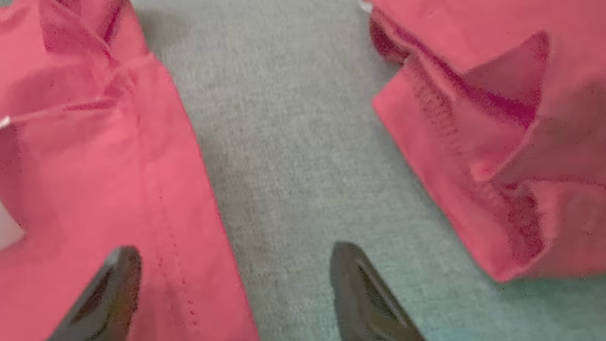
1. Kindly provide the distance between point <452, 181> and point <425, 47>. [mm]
The segment joining point <452, 181> and point <425, 47> has a length of 35 mm.
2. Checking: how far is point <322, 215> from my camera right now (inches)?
From where the picture was taken, point <322, 215> is about 5.3 in away.
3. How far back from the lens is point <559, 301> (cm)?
The depth of point <559, 301> is 11.8 cm.
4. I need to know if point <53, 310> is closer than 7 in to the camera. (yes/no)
yes
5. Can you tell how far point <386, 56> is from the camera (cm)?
The distance between the lens and point <386, 56> is 18.4 cm.
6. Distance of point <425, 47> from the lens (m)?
The distance from the camera to point <425, 47> is 0.131 m.
